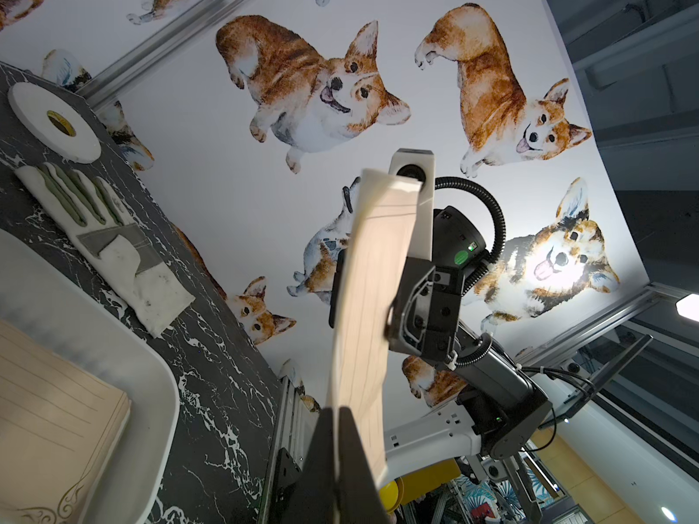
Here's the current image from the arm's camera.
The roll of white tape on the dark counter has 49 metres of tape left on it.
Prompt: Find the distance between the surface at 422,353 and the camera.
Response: Seen from the camera, the surface at 422,353 lies at a depth of 0.217 m.

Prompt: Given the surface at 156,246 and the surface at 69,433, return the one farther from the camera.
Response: Of the surface at 156,246 and the surface at 69,433, the camera is farther from the surface at 156,246.

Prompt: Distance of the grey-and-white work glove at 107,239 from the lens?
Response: The z-distance from the camera to the grey-and-white work glove at 107,239 is 0.409 m.

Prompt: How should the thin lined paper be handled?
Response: Grip it lightly near an edge so it doesn't crease or tear.

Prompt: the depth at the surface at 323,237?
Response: From the look of it, the surface at 323,237 is 0.701 m from the camera.

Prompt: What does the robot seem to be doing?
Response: Moving sheets of paper

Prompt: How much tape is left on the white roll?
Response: 49 metres

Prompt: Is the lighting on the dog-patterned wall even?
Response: No, there's a bright glare spot on the right.

